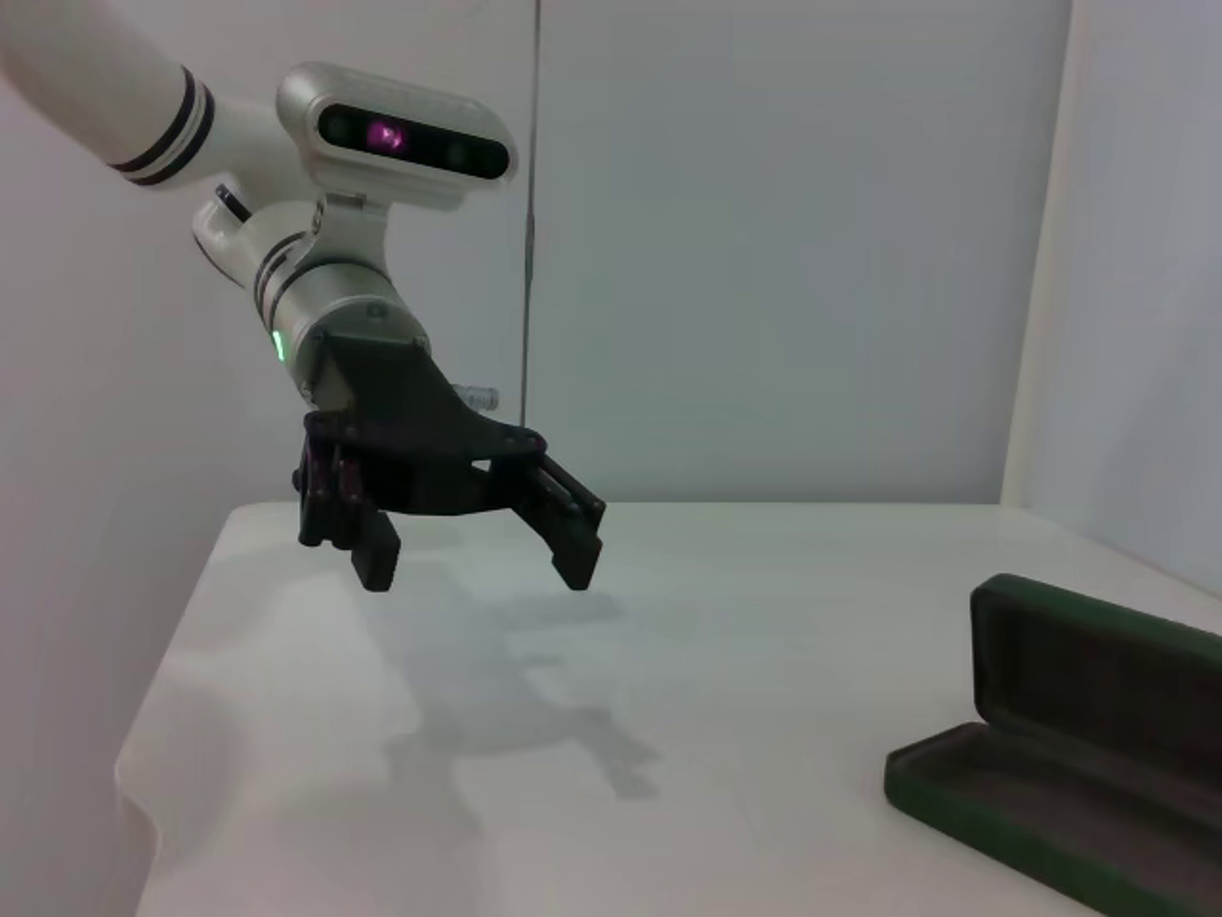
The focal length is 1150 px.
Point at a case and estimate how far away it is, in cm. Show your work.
Location: (1089, 784)
Opposite edges: (1040, 881), (1123, 607)
Apparent size = √((1123 − 1040)² + (881 − 607)²) = 286 px
True size ≈ 10.4 cm
Depth = focal length × true size ÷ apparent size = 1150 × 10.4 ÷ 286 = 41.8 cm
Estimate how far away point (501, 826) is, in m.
0.412
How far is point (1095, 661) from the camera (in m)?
0.437
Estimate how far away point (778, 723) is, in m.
0.512
